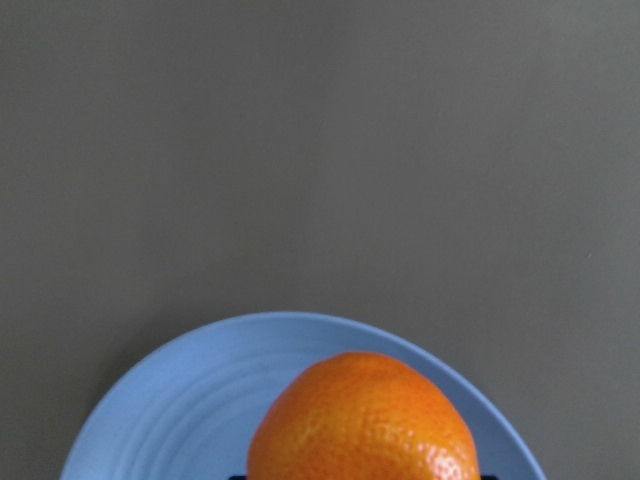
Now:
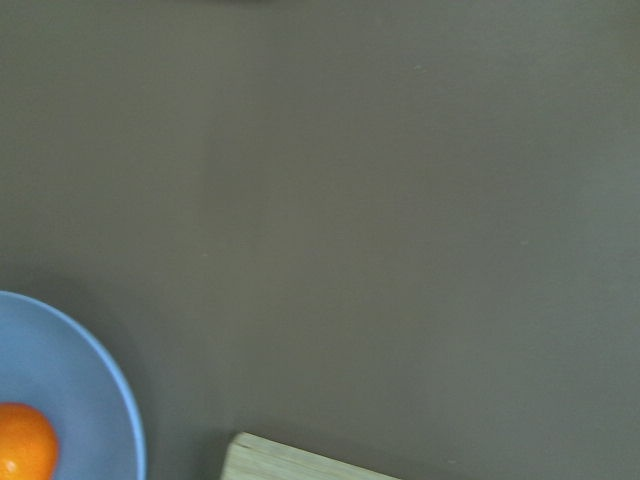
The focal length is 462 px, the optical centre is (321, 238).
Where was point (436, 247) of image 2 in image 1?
out of view
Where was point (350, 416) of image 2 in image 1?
out of view
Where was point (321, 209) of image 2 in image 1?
out of view
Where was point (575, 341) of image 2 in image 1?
out of view
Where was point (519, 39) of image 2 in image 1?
out of view
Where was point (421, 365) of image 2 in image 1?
out of view
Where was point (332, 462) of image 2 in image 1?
out of view
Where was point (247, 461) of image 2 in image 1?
out of view
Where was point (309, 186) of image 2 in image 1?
out of view
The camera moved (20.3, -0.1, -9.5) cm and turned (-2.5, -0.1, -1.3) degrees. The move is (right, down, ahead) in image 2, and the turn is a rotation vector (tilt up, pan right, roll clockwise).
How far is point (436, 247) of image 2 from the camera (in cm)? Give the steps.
Same point in image 1: out of view, so can't triangulate
Depth by eye ≈ 28.8 cm
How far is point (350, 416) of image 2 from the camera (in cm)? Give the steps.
Same point in image 1: out of view, so can't triangulate
Depth by eye ≈ 29.6 cm
